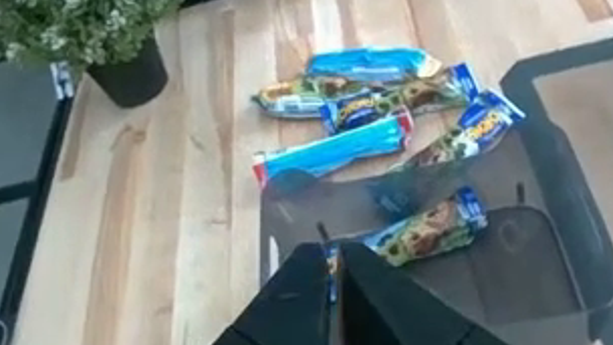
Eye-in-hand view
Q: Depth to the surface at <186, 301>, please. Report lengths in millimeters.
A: It's roughly 497 mm from the lens.
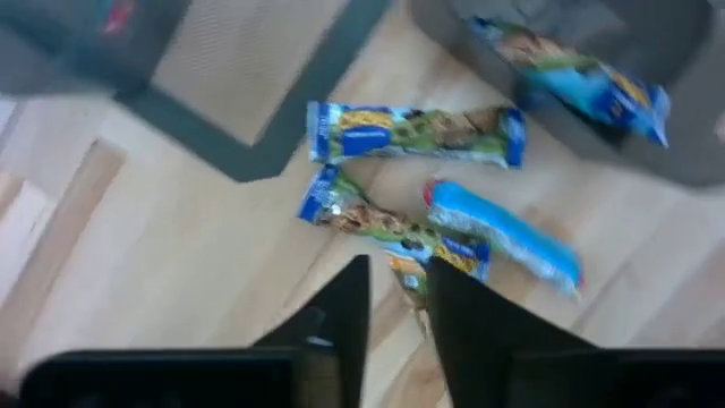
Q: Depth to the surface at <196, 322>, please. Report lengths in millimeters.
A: It's roughly 261 mm from the lens.
